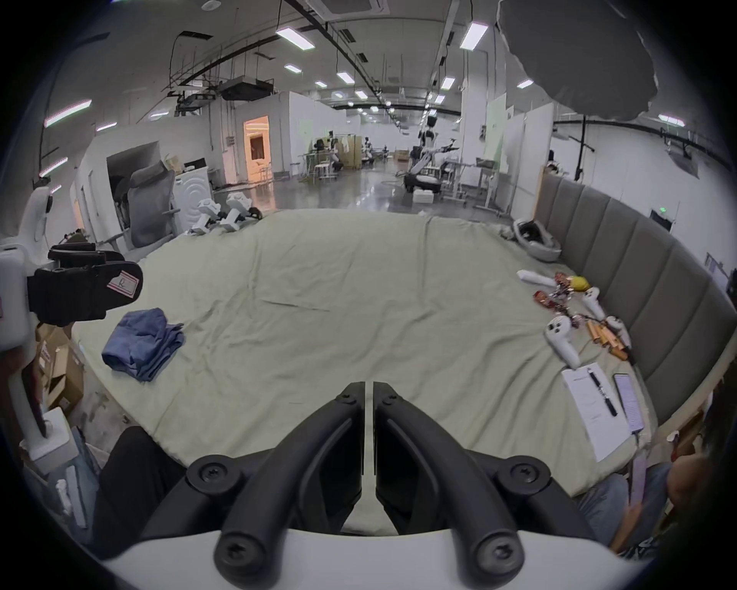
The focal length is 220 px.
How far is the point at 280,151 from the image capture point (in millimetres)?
5560

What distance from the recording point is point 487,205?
3252 millimetres

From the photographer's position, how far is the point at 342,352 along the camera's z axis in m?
0.36

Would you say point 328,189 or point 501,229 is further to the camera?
point 328,189

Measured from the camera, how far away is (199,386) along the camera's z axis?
0.28 m

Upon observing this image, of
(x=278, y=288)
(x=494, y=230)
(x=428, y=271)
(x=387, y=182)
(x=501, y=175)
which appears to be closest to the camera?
(x=278, y=288)

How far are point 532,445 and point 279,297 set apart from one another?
0.57 meters

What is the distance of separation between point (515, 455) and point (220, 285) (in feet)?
2.41

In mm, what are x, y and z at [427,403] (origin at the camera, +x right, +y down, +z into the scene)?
(86, 159, 288)

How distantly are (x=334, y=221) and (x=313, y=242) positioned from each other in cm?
24.6

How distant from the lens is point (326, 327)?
40.8 centimetres

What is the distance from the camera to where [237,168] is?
5762 mm

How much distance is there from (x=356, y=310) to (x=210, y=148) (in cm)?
827.4

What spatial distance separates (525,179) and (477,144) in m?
3.04

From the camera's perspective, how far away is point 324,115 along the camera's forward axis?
536.9cm

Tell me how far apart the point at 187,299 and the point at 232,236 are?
1.504 ft

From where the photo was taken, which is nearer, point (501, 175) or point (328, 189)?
point (501, 175)

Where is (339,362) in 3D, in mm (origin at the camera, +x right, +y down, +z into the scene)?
(-48, 110, 346)

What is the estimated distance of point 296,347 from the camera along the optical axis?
36.7cm

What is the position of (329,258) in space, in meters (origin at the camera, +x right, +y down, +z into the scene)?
(-0.113, -0.108, 0.630)

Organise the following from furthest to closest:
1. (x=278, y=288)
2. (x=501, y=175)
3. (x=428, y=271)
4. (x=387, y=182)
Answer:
(x=387, y=182) → (x=501, y=175) → (x=428, y=271) → (x=278, y=288)

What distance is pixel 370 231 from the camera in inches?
32.20

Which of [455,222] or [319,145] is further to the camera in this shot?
[319,145]
